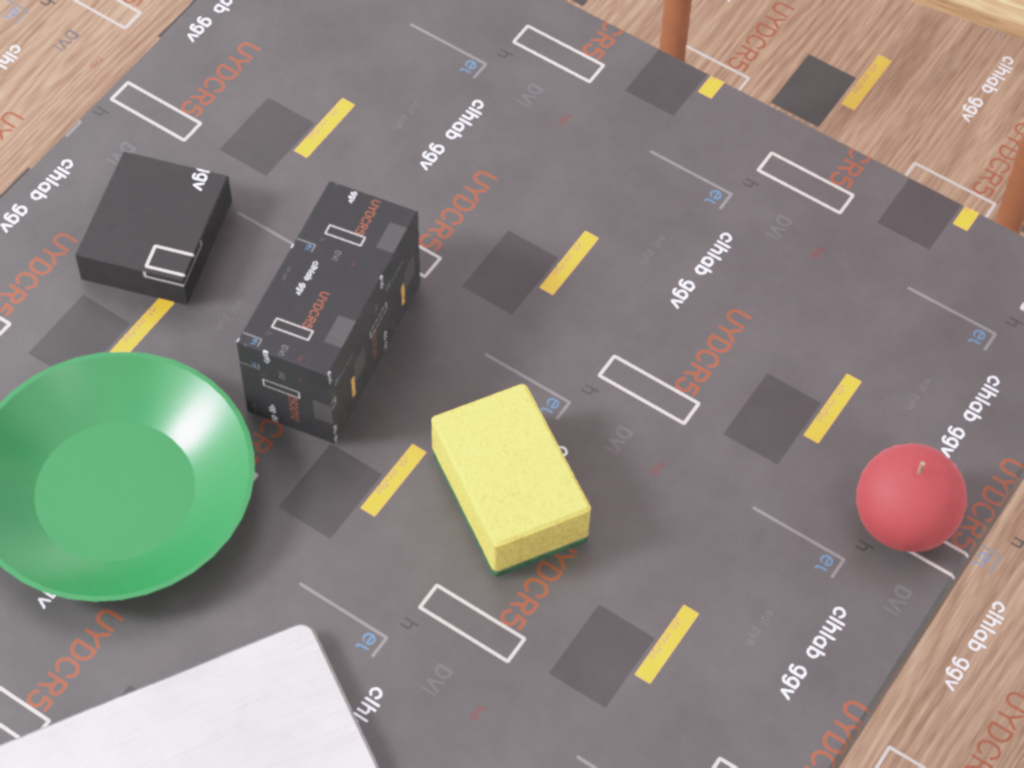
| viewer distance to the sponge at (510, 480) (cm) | 128 |
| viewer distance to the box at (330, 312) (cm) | 130 |
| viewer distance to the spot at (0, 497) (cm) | 130 |
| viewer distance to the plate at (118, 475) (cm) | 132 |
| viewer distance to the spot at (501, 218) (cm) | 143 |
